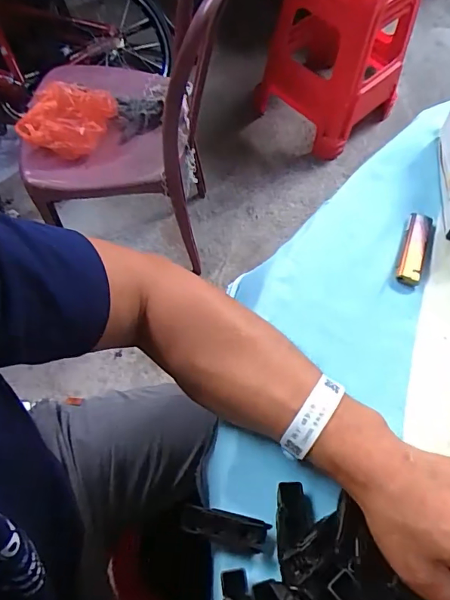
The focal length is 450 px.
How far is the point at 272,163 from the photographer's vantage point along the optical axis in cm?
162.0

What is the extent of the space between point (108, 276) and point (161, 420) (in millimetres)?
344

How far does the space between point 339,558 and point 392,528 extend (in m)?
0.054

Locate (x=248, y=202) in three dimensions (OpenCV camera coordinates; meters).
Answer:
(0.081, -0.333, 1.540)

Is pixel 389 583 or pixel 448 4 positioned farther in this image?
pixel 448 4

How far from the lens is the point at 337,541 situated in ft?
1.034

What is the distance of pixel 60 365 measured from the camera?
1276 millimetres

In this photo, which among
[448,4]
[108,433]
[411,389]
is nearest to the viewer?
[411,389]

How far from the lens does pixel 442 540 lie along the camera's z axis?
279 mm

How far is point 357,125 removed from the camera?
5.266ft

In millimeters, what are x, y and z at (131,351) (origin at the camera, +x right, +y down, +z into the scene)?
(-264, 144, 1281)

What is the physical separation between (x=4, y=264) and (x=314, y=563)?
291 mm

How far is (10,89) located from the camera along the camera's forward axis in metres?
1.440

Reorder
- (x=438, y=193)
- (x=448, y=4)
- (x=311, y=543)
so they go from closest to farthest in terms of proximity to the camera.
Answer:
(x=311, y=543), (x=438, y=193), (x=448, y=4)

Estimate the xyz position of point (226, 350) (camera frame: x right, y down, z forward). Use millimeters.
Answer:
(1, 39, 352)

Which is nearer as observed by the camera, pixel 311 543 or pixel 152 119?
pixel 311 543

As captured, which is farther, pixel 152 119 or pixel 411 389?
pixel 152 119

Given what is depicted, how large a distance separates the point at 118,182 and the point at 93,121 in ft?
0.489

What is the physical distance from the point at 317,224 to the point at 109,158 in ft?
2.371

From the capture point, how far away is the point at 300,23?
159.2cm

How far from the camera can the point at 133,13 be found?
6.020 ft

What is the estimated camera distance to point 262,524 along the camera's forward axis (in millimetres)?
338

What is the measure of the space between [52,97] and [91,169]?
19.4 cm
